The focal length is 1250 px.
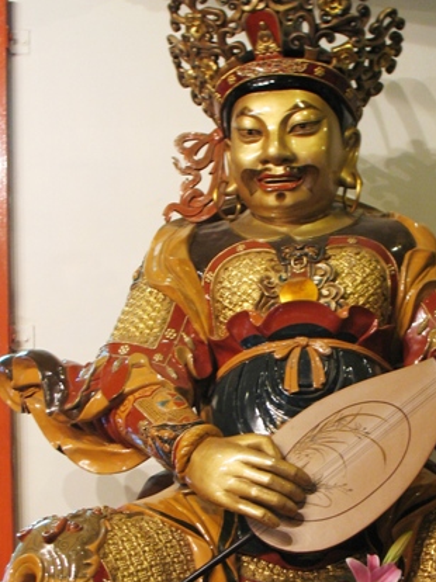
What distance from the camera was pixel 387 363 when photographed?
2618 millimetres

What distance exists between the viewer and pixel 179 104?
3.39 metres

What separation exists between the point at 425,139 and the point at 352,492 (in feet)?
4.65

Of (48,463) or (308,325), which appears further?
(48,463)

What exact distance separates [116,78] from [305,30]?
0.58 metres

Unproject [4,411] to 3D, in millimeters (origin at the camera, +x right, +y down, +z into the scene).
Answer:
(-537, 304, 3179)

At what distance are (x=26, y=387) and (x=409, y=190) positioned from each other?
1.25 m

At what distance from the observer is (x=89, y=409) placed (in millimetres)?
2520

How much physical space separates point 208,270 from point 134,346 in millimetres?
235

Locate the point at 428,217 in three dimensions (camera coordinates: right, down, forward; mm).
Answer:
(559, -197, 3315)

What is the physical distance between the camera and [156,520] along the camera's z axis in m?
2.35

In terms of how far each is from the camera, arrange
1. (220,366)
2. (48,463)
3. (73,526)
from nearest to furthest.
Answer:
(73,526)
(220,366)
(48,463)

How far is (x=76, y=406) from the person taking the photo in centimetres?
254

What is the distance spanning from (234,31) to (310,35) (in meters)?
0.18

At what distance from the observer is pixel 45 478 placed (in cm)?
318

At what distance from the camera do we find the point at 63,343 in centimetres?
326

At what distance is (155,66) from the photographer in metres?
3.42

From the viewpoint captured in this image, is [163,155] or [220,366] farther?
[163,155]

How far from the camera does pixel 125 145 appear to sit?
11.1 feet

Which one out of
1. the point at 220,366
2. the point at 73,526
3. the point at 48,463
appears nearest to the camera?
the point at 73,526

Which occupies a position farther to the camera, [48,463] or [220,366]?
[48,463]

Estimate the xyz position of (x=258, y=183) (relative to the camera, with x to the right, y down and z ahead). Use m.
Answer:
(0.09, -0.23, 2.71)

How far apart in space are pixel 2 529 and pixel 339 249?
1147 mm
